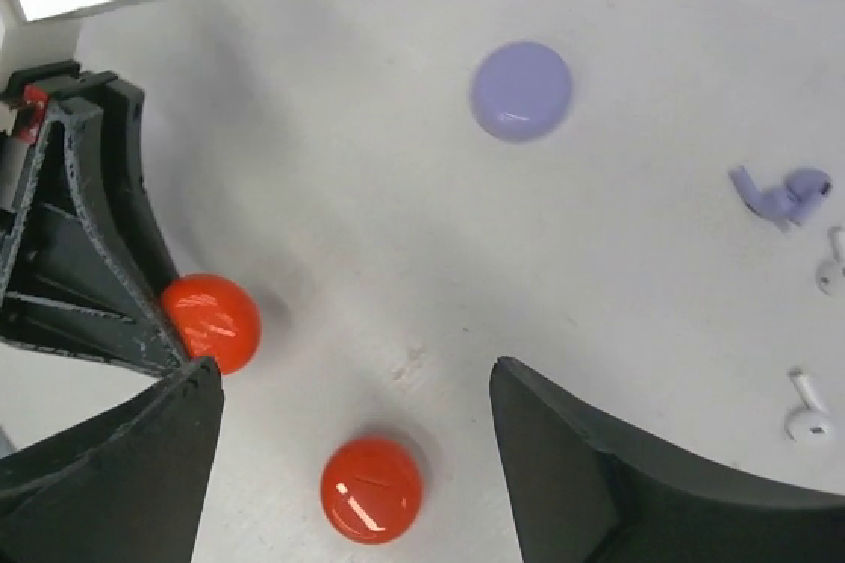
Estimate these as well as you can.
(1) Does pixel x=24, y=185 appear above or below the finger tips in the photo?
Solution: Above.
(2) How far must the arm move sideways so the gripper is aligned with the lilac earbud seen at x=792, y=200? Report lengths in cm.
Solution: 19.8 centimeters right.
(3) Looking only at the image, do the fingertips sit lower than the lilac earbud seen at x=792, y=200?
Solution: Yes.
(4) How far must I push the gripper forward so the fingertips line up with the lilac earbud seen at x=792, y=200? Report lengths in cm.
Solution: Approx. 12.4 centimeters.
